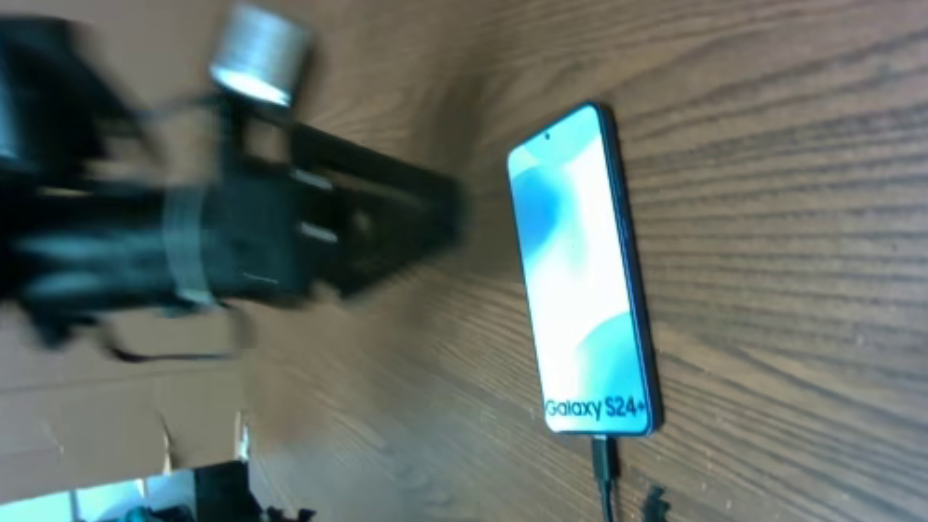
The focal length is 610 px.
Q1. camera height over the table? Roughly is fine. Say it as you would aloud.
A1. Two hundred twenty-four millimetres.

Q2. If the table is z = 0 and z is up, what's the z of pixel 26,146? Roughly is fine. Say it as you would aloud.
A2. Two hundred twenty-seven millimetres.

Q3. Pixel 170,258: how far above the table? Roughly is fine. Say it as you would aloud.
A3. One hundred eighty millimetres.

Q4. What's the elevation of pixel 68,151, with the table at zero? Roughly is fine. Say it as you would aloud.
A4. Two hundred thirteen millimetres.

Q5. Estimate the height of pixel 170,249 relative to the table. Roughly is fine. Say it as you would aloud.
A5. One hundred eighty millimetres.

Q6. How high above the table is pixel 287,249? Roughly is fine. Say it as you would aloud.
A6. One hundred forty-six millimetres.

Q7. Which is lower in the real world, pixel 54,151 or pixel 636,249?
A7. Pixel 636,249.

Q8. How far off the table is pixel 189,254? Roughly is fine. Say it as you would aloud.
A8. One hundred seventy-four millimetres.

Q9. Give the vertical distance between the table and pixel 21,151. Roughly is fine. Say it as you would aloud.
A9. Two hundred twenty-eight millimetres.

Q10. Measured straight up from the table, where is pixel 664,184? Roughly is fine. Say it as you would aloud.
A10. Zero millimetres.

